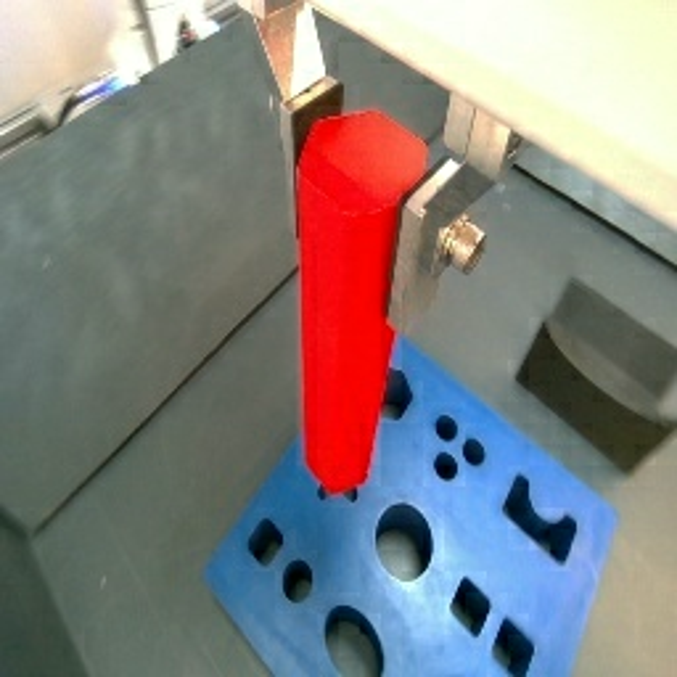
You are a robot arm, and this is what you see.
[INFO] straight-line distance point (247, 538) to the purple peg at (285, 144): Purple peg not visible
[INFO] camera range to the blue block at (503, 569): 304mm
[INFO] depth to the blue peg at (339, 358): No blue peg visible
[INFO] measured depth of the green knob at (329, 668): Green knob not found
